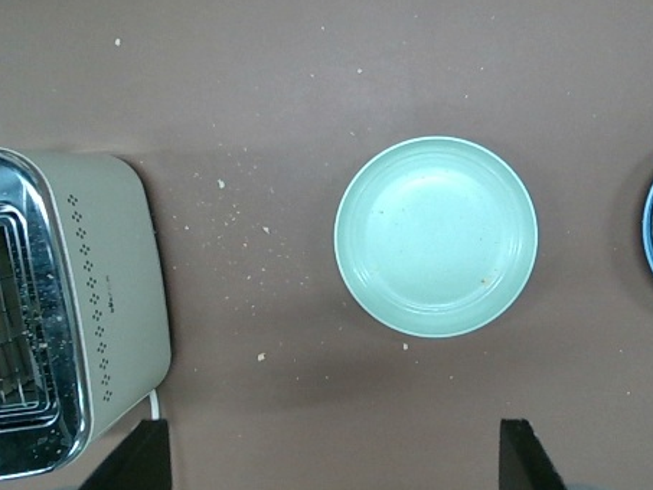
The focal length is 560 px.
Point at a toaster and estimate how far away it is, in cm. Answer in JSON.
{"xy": [108, 286], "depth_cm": 46.0}
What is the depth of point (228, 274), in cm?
58.3
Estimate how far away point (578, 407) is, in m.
0.582
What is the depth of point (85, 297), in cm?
42.5
